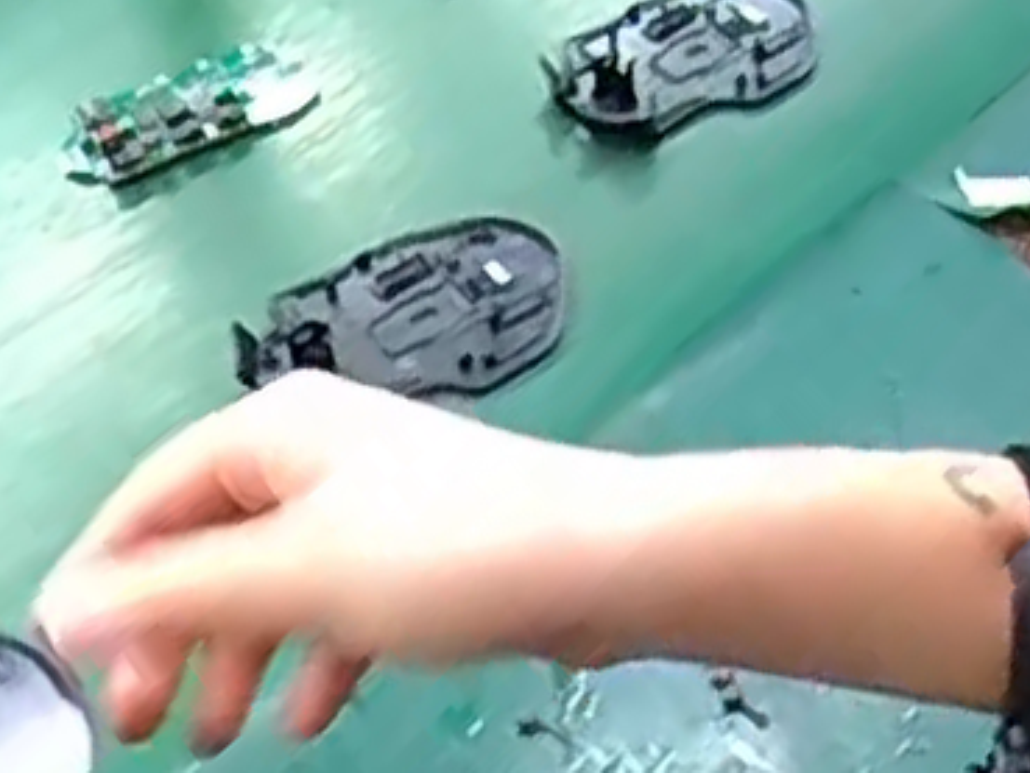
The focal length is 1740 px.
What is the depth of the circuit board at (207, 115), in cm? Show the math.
Opposite edges: (64, 161), (305, 72)
Physical span ≈ 9.8 cm
Span in the image = √((305 - 64)² + (161 - 72)²) = 257 px
Distance = focal length × physical span / span in the image = 1740 × 9.8 / 257 = 66.4 cm
